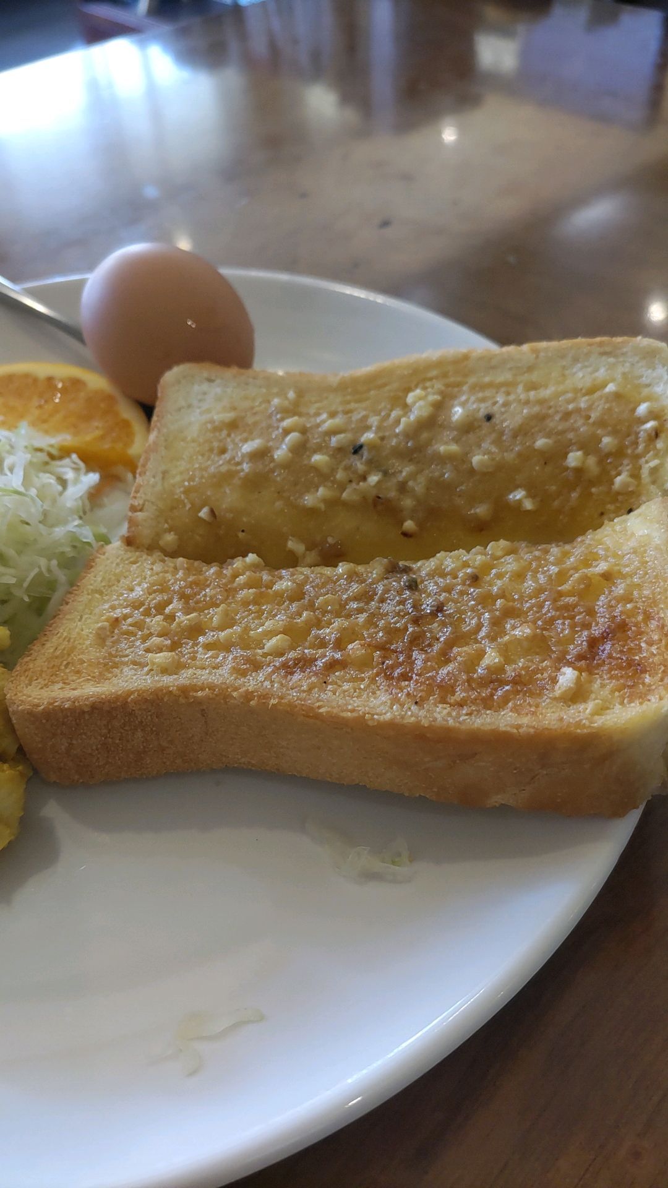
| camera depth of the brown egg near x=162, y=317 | 27cm. |
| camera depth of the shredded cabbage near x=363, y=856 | 19cm. |
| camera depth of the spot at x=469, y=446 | 23cm. |
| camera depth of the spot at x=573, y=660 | 20cm. |
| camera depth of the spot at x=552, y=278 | 34cm. |
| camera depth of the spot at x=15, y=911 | 19cm. |
